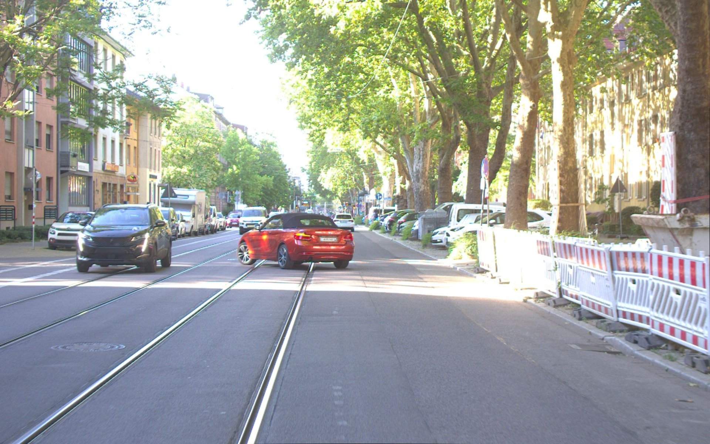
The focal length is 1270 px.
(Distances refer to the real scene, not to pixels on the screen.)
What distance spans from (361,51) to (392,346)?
45602 millimetres

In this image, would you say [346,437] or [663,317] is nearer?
[346,437]

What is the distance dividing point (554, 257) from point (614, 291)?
183 inches

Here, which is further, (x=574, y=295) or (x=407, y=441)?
(x=574, y=295)

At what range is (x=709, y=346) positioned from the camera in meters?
12.7

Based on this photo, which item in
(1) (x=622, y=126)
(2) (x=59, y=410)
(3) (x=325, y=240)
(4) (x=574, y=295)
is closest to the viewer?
(2) (x=59, y=410)

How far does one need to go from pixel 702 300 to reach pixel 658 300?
6.23 feet

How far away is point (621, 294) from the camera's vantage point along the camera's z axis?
16418 millimetres

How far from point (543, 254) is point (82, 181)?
57.6 metres

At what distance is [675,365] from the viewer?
1327 cm

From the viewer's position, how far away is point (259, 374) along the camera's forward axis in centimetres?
1161

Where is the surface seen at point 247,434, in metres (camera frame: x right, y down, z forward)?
(-0.71, 1.46, 8.58)

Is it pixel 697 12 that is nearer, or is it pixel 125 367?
pixel 125 367

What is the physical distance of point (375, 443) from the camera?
8.27m

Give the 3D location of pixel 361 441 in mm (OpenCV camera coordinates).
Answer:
(56, 1453, 8293)

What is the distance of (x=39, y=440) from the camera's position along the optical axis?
27.4 ft

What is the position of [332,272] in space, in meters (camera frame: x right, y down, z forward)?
(-0.48, 1.30, 30.17)

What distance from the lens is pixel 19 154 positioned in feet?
202

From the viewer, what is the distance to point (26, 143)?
62.8 meters

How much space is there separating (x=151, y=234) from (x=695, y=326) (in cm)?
1893

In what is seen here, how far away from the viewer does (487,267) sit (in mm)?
31296

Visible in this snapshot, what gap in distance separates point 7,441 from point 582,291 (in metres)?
12.8

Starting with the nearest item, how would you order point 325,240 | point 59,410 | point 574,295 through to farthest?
1. point 59,410
2. point 574,295
3. point 325,240
